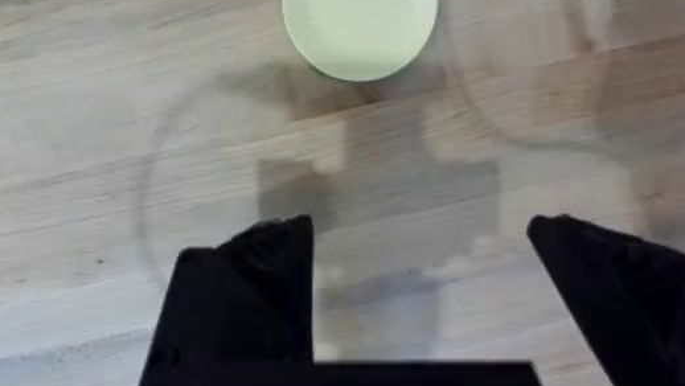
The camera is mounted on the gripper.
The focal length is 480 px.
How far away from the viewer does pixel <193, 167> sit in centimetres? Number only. 37.4
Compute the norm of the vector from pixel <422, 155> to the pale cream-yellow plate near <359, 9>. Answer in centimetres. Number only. 12.1
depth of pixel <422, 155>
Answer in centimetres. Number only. 38.4
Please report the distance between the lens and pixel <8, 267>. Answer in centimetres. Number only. 37.5
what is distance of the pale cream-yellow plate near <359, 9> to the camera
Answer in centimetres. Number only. 36.3
